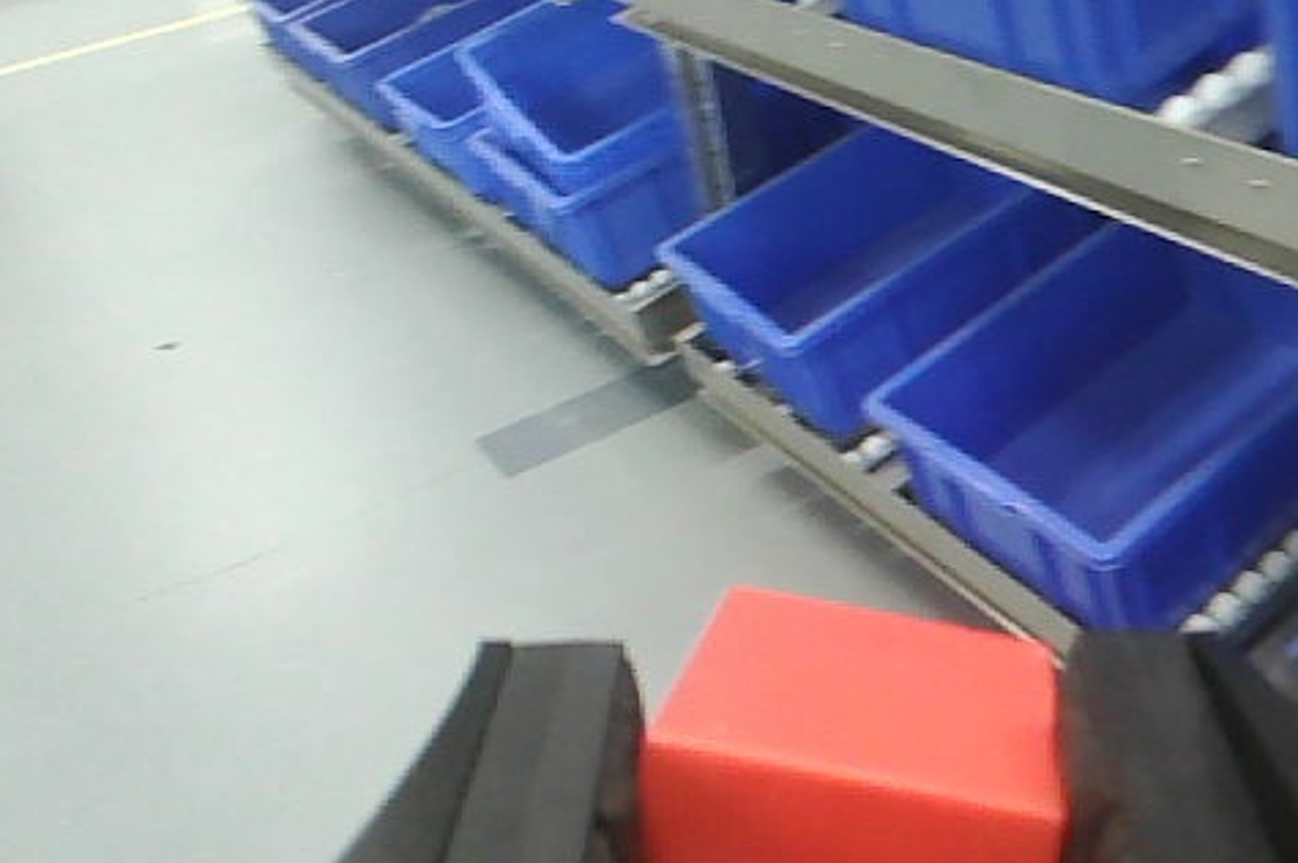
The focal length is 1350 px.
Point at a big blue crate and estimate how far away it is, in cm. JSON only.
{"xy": [1154, 408], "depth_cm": 143.2}
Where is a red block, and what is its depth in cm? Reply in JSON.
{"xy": [856, 804], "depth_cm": 10.6}
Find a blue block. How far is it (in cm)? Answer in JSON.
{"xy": [856, 258], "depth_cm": 180.4}
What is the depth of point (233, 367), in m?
2.271
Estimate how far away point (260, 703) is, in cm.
159.2
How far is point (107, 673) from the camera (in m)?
1.668
